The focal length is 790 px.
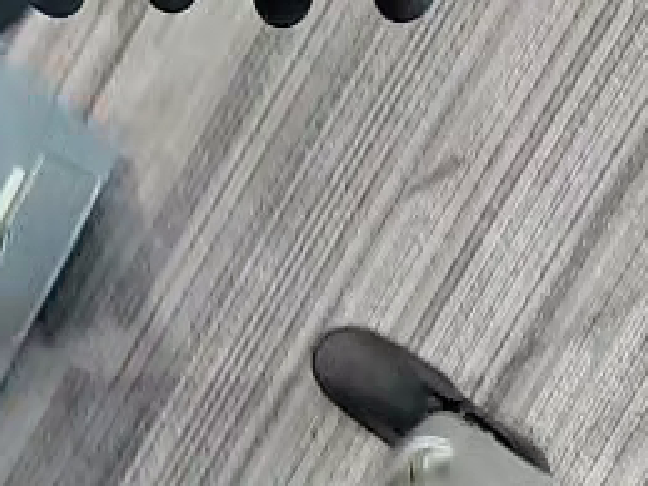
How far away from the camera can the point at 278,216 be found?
631mm

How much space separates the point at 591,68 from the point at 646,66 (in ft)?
0.128

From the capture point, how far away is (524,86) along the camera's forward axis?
2.101ft

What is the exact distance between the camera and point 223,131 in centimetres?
65.0

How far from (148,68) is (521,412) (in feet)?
1.336

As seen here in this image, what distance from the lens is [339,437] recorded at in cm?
59.2

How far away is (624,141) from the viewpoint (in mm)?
630

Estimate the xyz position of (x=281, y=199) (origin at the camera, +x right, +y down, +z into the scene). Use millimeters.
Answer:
(-35, -35, 634)

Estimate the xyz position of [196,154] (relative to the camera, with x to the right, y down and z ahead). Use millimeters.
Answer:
(-106, -73, 649)

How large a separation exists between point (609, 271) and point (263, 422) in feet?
0.918

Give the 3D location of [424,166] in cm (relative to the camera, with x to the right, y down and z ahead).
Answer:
(7.6, -5.8, 63.2)

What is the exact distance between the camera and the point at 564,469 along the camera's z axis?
0.598 meters

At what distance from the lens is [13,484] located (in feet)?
2.004

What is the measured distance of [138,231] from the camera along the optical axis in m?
0.640

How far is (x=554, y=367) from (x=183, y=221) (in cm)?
30.5

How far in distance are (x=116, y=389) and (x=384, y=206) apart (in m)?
0.258

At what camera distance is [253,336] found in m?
0.613

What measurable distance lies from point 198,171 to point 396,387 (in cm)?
23.5
